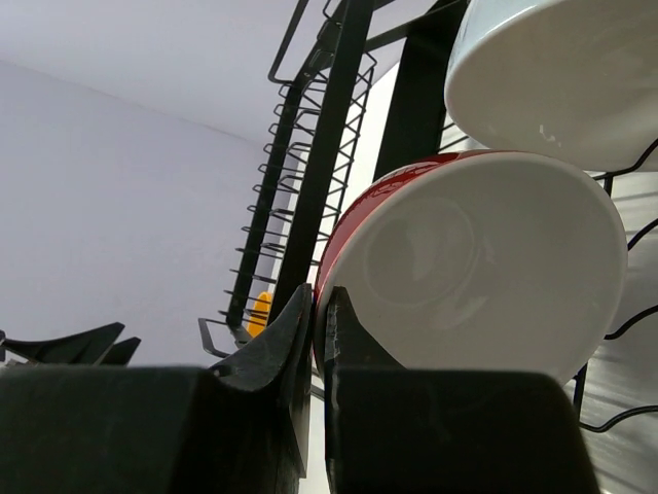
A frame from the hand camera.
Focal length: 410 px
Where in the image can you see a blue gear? No blue gear in view
Between the surface at (522,136) and the surface at (149,130), which is nearer the lens? surface at (522,136)
Is the surface at (460,257) located more distant from the camera compared to the surface at (526,96)? Return a boolean. True
At which pixel can you see a white bowl, and how far away, in cm? (555,72), 11.6 centimetres
